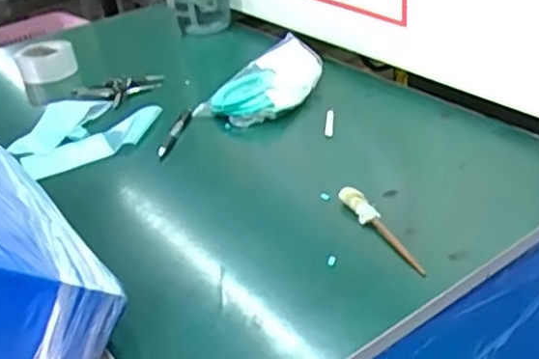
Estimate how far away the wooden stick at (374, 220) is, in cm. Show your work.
Edge pixels: (344, 186), (424, 276)
Real size ≈ 13.4 cm
Size in the image = √((424 - 344)² + (276 - 186)²) = 120 px
Focal length ≈ 640 px
Distance from the camera = focal length × real size / size in the image = 640 × 13.4 / 120 = 71.5 cm
